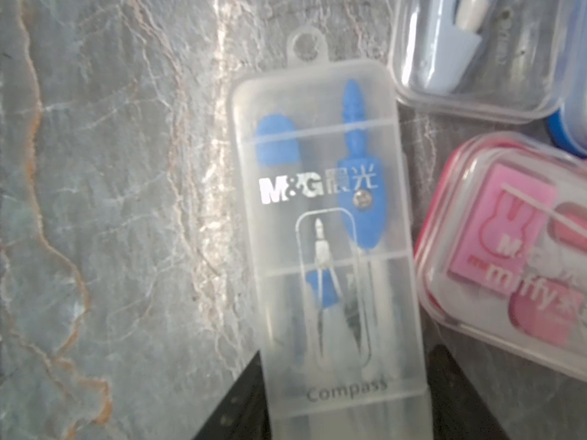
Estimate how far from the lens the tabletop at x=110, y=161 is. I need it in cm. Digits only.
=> 10.2
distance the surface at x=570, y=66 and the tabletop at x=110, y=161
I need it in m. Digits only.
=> 0.128
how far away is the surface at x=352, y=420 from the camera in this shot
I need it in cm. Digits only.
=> 7.9
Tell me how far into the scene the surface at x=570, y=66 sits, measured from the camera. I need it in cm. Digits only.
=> 6.6
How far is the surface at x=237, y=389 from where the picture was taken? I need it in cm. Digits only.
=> 8.4
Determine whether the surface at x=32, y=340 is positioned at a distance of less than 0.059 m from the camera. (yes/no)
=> no
